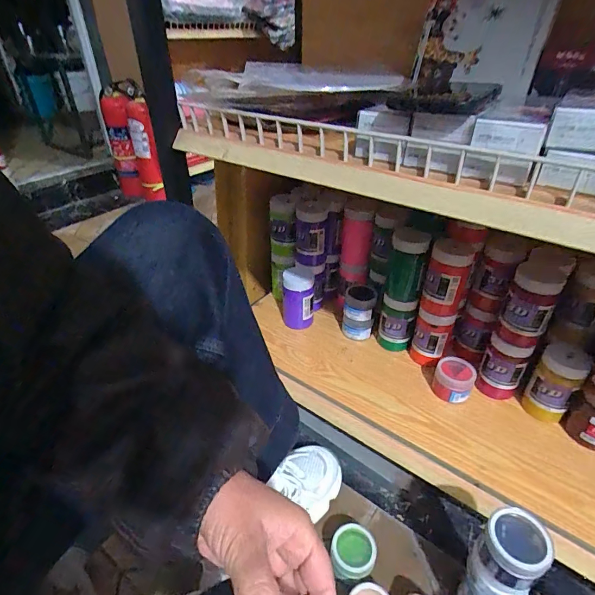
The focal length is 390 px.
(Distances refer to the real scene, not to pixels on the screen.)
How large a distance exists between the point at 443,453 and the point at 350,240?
1.344 feet

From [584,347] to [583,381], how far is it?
0.156ft

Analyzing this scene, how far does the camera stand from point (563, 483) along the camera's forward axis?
0.525m

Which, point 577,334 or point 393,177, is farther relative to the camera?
point 577,334

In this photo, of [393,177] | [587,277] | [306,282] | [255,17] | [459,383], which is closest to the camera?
[393,177]

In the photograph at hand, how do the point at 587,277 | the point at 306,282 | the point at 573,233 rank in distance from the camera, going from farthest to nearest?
the point at 306,282 → the point at 587,277 → the point at 573,233

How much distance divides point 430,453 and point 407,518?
13.0 centimetres

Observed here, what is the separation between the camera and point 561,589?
1.733ft

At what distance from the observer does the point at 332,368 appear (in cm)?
71.1

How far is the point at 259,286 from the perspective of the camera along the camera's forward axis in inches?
37.52

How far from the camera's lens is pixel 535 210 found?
32.2 centimetres

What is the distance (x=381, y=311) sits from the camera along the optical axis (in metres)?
0.710

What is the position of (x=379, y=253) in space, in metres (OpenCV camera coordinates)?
(0.150, -0.081, 0.721)

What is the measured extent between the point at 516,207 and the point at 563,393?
37.7cm

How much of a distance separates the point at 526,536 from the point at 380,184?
0.392 m

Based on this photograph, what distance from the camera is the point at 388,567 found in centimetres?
56.1

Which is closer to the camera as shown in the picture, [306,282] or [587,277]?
[587,277]

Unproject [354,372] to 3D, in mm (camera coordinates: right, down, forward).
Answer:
(102, 134, 701)

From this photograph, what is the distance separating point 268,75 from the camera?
58.5cm

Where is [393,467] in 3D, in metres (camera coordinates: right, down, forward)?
(0.156, 0.277, 0.642)

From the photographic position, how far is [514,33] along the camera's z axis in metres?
0.415

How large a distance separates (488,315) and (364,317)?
0.211 meters

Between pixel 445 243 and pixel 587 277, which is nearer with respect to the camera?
pixel 587 277
